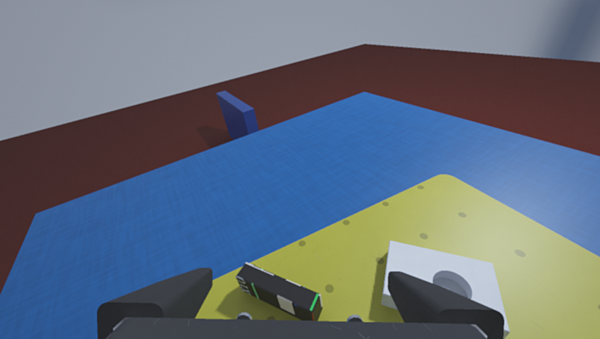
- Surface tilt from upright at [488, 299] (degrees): 90
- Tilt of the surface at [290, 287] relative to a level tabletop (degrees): 0
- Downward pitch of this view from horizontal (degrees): 35
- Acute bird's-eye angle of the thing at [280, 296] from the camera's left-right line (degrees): 27
